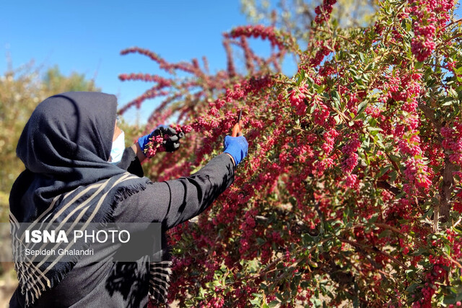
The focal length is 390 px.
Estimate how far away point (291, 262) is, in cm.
130.6
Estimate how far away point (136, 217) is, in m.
1.051
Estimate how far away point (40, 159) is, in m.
1.044
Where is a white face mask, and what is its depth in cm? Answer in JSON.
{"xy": [118, 149], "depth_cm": 124.8}
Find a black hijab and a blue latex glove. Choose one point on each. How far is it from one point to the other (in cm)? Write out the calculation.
Black hijab: at (63, 150), depth ≈ 102.9 cm
Blue latex glove: at (167, 143), depth ≈ 141.9 cm
Gap in the image plane ≈ 21.4 cm
Depth gap = 141.9 − 102.9 = 39.0 cm
Total distance = √(gap in the image plane² + depth gap²) = √(21.4² + 39.0²) = 44.5 cm
